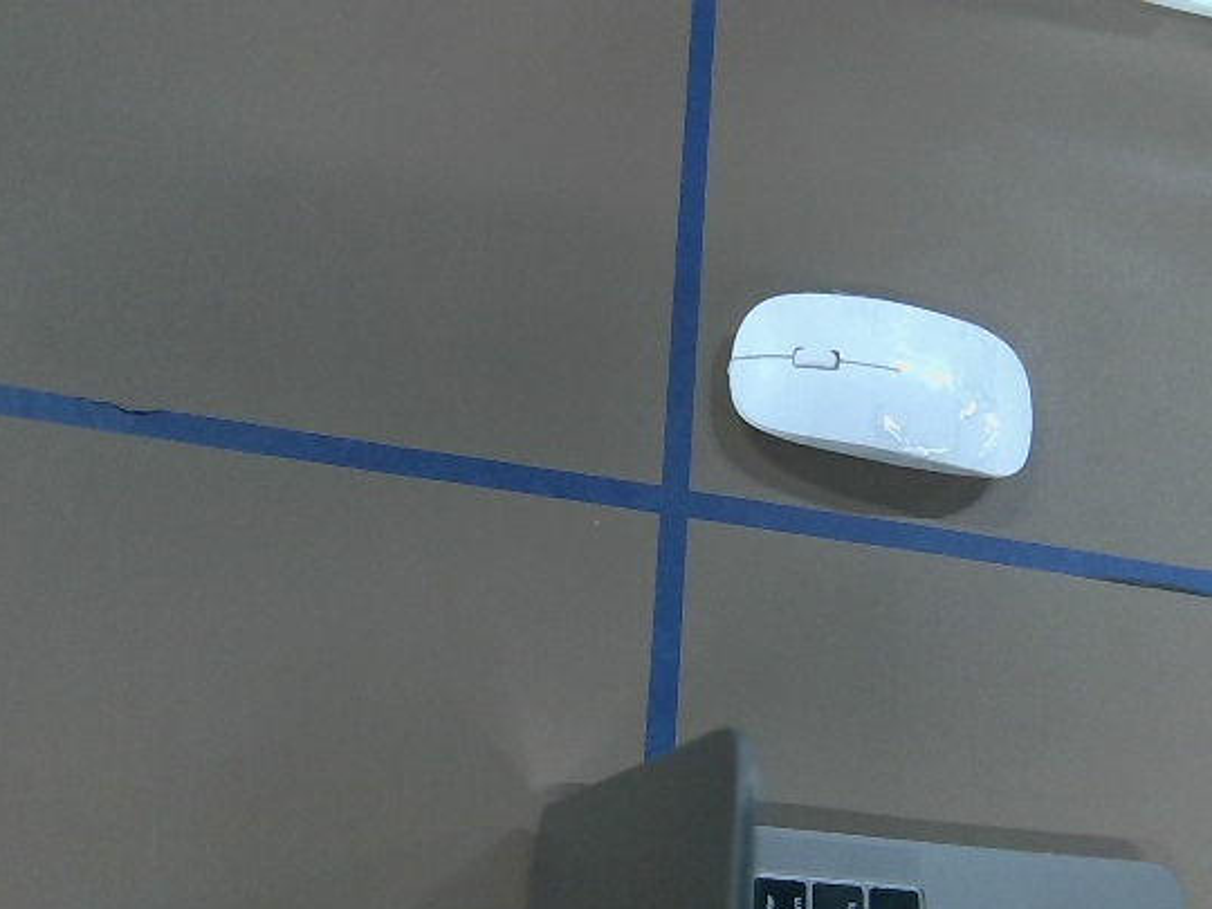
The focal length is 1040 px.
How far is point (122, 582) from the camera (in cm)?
31.6
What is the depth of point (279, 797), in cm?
30.7
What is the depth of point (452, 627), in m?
0.331
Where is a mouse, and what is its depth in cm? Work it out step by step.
Pixel: (858, 375)
Opposite edges: (732, 347), (1030, 412)
Apparent size = √((1030 − 732)² + (412 − 347)²) = 305 px
True size ≈ 11.1 cm
Distance = focal length × true size ÷ apparent size = 1040 × 11.1 ÷ 305 = 37.8 cm
